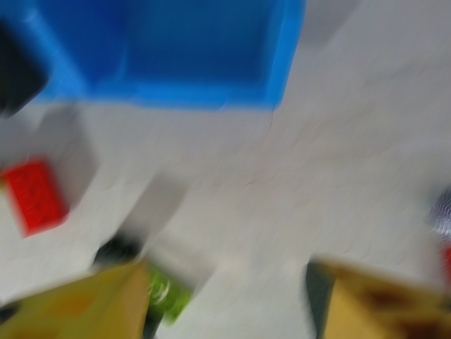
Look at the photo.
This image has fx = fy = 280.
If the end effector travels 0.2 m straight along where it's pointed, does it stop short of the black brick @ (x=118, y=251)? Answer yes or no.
No
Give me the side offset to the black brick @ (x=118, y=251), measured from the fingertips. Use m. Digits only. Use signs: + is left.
0.099
